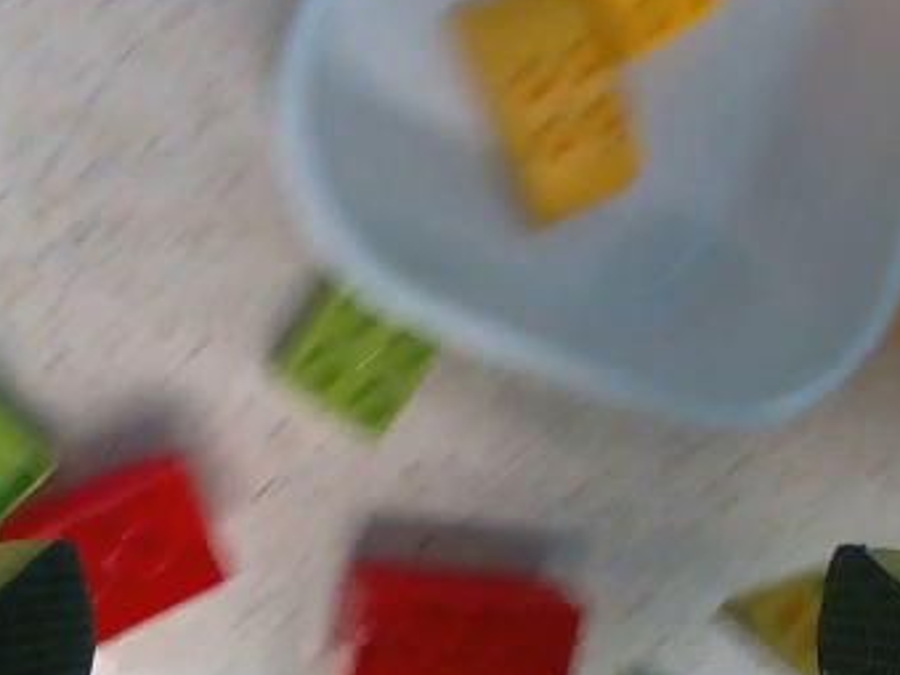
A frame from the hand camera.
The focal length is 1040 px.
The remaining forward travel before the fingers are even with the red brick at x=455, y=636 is 12.1 centimeters.
